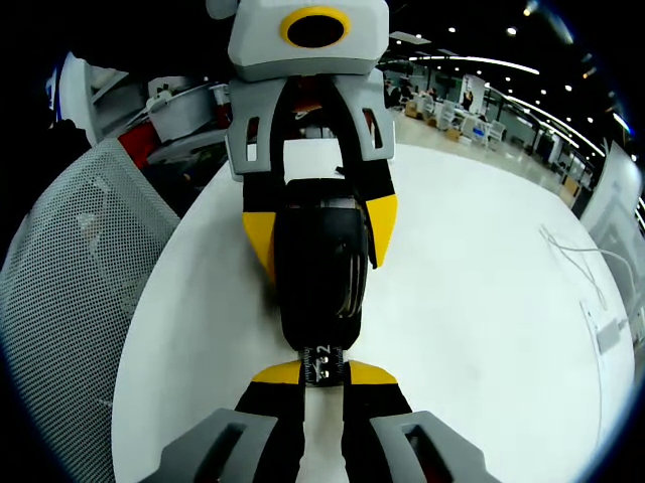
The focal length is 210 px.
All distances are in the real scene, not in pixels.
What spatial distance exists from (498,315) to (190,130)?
4.339 feet

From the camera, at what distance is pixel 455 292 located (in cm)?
16.1

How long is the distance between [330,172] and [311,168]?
0.104ft

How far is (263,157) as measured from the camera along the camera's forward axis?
0.108 meters

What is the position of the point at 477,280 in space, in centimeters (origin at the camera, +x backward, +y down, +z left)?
(-16.9, 2.3, -14.9)

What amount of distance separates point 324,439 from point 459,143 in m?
4.173

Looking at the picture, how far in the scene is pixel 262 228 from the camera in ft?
0.392

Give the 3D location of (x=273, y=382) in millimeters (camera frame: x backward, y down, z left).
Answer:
(-77, 53, 21)

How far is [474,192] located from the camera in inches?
11.39

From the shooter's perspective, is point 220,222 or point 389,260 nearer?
point 389,260

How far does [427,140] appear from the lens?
2.614m

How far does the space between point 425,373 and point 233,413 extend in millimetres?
122

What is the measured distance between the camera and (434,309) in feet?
0.494

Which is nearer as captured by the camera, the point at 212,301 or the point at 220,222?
the point at 212,301

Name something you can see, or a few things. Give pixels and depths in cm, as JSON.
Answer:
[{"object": "blade", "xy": [323, 362], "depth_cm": 11.3}]

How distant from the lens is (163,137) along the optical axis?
79.4 cm

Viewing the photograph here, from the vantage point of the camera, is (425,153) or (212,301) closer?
(212,301)

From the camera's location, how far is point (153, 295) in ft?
0.495
